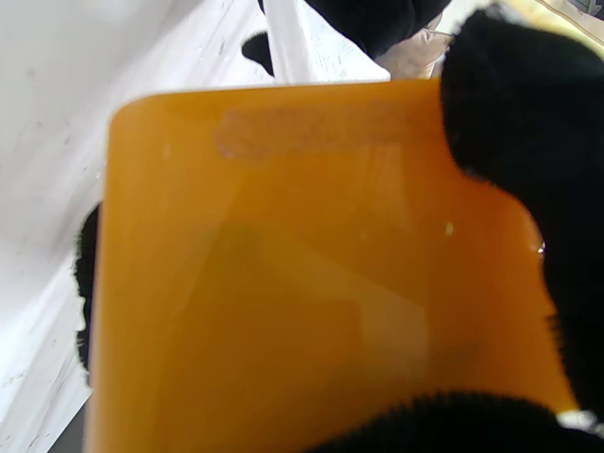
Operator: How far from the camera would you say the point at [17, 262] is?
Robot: ~20.4 centimeters
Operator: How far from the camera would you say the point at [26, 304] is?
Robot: ~23.3 centimeters
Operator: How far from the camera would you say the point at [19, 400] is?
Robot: ~29.8 centimeters
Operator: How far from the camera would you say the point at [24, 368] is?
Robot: ~27.5 centimeters
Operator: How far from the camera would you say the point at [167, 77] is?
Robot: ~22.6 centimeters
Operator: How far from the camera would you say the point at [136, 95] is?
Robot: ~21.1 centimeters
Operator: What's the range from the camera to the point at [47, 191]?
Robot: ~19.3 centimeters
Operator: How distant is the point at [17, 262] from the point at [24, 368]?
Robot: ~12.5 centimeters
